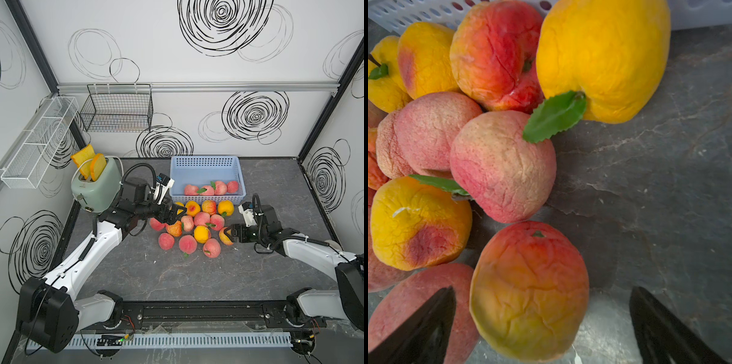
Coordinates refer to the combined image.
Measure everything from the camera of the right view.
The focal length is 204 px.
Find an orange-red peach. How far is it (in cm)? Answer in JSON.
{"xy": [527, 289], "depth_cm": 9.0}
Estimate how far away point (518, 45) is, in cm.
12.7
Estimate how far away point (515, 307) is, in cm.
9.0
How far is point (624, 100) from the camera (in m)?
0.103
